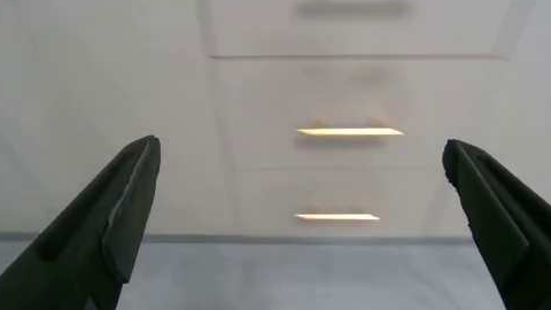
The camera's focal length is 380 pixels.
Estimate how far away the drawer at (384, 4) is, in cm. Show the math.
Actual size ≈ 37.4 cm
Opposite edges: (209, 4), (510, 4)
Apparent size = 510 - 209 = 301 px
Distance = focal length · actual size / apparent size = 380 · 37.4 / 301 = 47.2 cm
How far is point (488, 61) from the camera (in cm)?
52.3
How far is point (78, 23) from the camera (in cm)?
48.9
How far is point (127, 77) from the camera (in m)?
0.551
